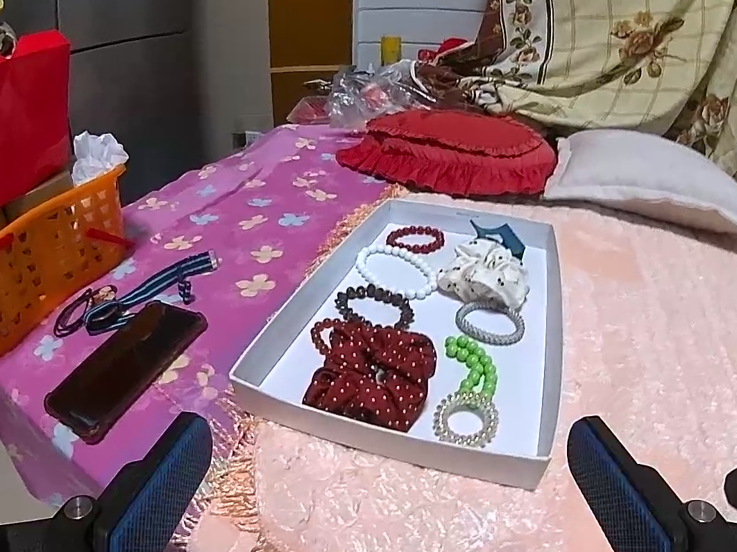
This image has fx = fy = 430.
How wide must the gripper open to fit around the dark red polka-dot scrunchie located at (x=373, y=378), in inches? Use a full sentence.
Edge to edge, the dark red polka-dot scrunchie located at (x=373, y=378) spans 2.8 in.
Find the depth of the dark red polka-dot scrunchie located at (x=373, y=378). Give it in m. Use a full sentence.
The dark red polka-dot scrunchie located at (x=373, y=378) sits 0.286 m from the camera.
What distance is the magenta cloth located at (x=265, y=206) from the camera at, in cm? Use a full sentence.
The magenta cloth located at (x=265, y=206) is at a depth of 59.1 cm.
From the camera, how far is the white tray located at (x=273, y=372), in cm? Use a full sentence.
From the lens, the white tray located at (x=273, y=372) is about 31.1 cm away.
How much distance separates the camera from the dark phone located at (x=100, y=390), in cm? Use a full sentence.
The dark phone located at (x=100, y=390) is at a depth of 27.9 cm.
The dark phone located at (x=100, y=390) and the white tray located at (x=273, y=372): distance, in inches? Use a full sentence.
Going straight from the dark phone located at (x=100, y=390) to the white tray located at (x=273, y=372) covers 5.8 in.
